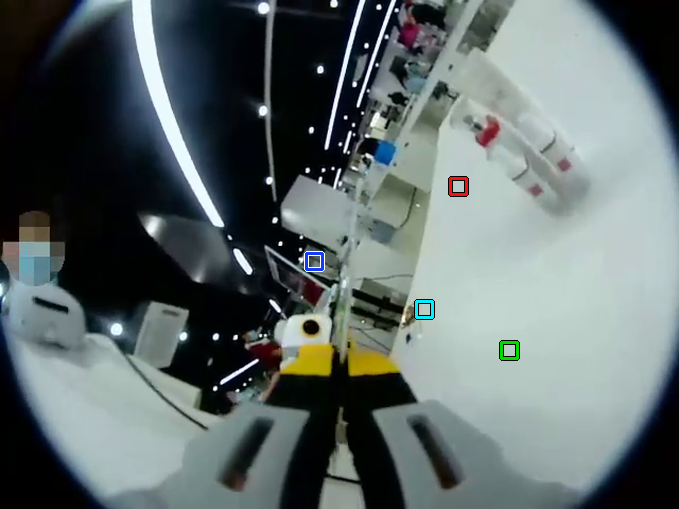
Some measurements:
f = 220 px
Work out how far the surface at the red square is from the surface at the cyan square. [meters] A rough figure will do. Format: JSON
{"result_m": 0.3}
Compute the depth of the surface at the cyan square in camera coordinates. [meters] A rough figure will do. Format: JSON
{"result_m": 0.4}
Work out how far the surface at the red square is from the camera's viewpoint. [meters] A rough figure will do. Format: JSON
{"result_m": 0.5}
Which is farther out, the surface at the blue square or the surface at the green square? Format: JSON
{"result": "surface at the blue square"}
